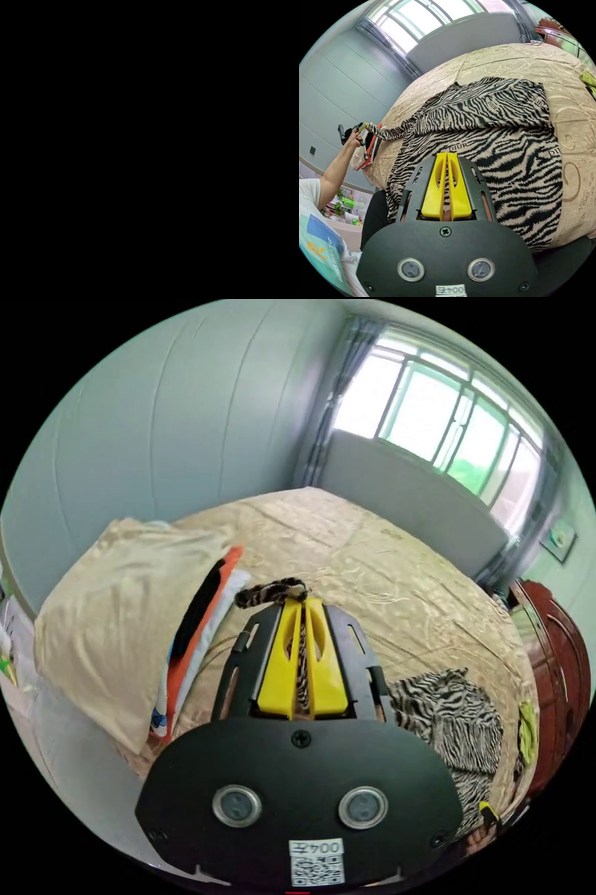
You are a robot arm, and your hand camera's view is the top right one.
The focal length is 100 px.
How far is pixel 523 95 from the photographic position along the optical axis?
258 millimetres

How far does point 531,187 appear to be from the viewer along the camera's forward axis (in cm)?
13.9

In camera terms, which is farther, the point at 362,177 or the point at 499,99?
the point at 362,177

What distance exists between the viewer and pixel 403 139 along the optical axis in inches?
21.76

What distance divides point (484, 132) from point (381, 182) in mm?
589

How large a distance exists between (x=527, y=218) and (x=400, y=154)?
537mm

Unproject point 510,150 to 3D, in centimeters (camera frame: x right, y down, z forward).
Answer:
(15.4, 0.3, 21.0)

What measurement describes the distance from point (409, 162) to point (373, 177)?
44.9cm

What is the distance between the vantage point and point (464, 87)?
19.18 inches

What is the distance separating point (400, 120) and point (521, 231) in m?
0.97

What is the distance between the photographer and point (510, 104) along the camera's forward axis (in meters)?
0.28

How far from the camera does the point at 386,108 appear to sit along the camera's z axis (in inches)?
76.70

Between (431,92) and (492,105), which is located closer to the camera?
(492,105)

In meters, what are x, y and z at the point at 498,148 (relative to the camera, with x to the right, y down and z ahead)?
(0.131, -0.002, 0.230)

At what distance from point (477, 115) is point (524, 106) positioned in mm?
168

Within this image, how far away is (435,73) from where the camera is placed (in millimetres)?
1116

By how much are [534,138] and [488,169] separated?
14.7 centimetres

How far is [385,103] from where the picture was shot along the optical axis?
1917mm

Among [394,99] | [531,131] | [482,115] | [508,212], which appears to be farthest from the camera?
[394,99]

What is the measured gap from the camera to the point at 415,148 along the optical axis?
1.400 feet

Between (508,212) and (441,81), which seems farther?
(441,81)

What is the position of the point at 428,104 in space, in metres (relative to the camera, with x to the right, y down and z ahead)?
(-0.118, -0.281, 0.579)

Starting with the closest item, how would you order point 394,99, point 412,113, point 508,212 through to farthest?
1. point 508,212
2. point 412,113
3. point 394,99
